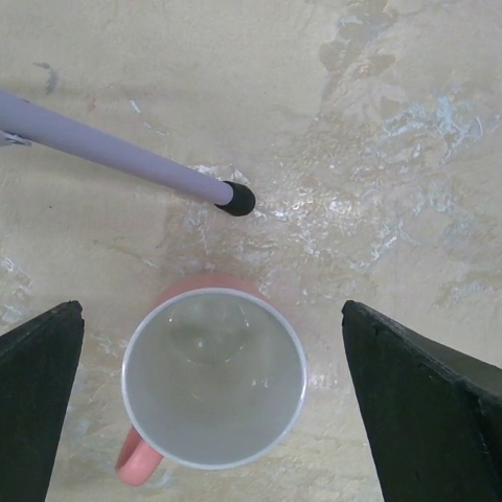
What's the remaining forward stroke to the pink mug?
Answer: 0.074 m
